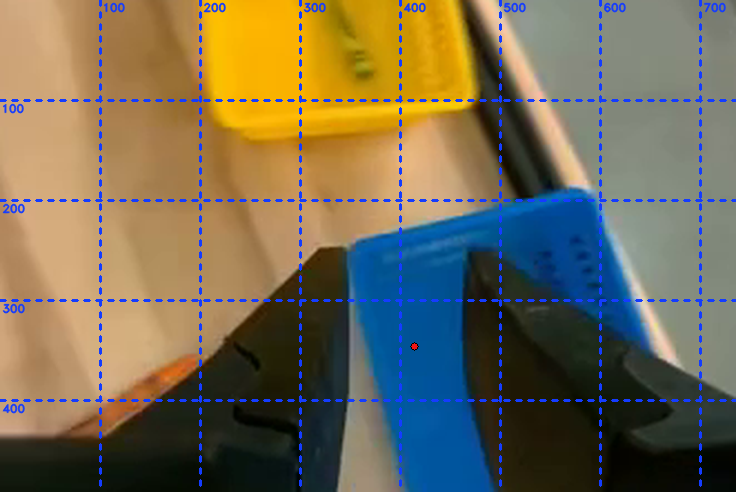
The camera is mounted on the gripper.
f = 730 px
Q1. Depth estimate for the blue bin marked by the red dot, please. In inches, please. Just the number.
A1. 13.1

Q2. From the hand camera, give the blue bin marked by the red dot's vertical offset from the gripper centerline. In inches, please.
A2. down 5.4

